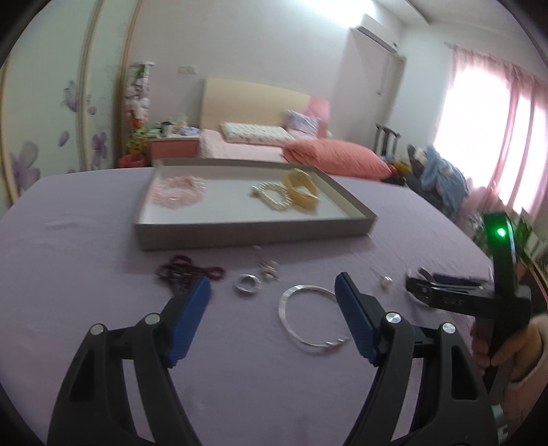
Query: What's the distance to the pearl pendant at [387, 281] from the camera position? A rough figure will do. Answer in a sentence.
Result: The pearl pendant at [387, 281] is at a depth of 0.22 meters.
Query: In this photo, does the grey tray at [253, 234] lie less than 0.15 meters from the point the shot was taken from?
Result: nope
Query: Find the depth of pixel [268, 61]. A rough figure will do. Answer in a sentence.
Result: Pixel [268, 61] lies at roughly 1.74 meters from the camera.
Query: What's the range from the camera to pixel [331, 89]? A rough figure will do. Answer in a sentence.
Result: The range from the camera to pixel [331, 89] is 2.15 meters.
Query: How far from the pearl pendant at [387, 281] is the grey tray at [253, 234]? A rough figure will do. Answer in a sentence.
Result: The 3D distance between the grey tray at [253, 234] and the pearl pendant at [387, 281] comes to 0.17 meters.
Query: In this image, is pixel [360, 98] over 5 meters away from the camera?
Result: nope
